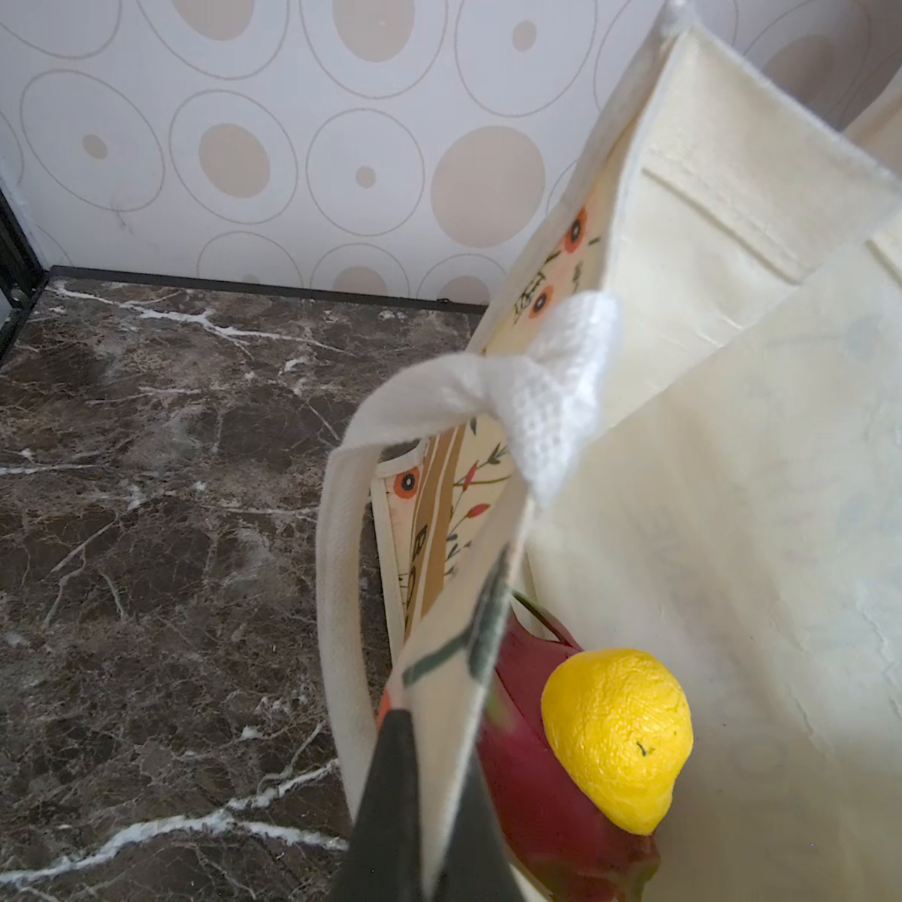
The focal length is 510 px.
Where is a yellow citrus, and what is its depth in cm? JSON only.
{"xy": [615, 706], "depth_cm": 18.8}
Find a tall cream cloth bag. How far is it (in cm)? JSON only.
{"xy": [815, 490], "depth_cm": 20.1}
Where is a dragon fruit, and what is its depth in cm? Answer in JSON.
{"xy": [590, 862], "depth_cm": 20.9}
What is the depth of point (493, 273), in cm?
53.1
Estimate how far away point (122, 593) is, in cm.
32.3
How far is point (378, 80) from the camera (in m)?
0.392
